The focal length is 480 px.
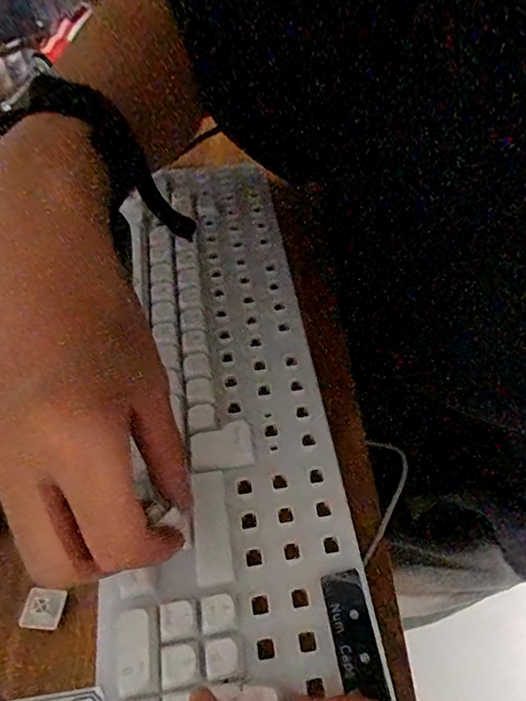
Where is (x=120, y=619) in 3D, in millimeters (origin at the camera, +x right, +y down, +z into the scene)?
(-65, 122, 209)

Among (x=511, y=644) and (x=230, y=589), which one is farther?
(x=511, y=644)

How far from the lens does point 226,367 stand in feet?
0.993

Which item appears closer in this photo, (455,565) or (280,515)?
(280,515)

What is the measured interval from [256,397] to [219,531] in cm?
8.4

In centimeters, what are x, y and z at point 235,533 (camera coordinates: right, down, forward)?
(-1.4, 9.2, 23.5)

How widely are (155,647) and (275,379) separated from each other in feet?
0.519

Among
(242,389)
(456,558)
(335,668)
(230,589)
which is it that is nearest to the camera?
(335,668)

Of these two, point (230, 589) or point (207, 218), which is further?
point (207, 218)

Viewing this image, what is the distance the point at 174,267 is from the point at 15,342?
167 mm

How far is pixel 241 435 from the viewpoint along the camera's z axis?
10.63 inches

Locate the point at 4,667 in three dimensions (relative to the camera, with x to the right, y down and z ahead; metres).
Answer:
(-0.116, 0.142, 0.205)

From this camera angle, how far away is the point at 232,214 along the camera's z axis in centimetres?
39.9

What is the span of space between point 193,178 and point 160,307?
0.499ft

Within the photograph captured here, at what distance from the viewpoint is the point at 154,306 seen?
0.333 metres

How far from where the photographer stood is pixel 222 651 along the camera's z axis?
199mm

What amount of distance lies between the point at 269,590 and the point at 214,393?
118 mm

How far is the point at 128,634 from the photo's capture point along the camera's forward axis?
0.206 metres

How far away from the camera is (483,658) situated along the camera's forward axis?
40.0 cm

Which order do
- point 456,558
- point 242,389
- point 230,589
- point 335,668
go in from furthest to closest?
point 456,558, point 242,389, point 230,589, point 335,668

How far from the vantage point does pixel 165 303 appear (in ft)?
1.102

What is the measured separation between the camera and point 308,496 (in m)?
0.247

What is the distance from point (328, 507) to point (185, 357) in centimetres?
12.9
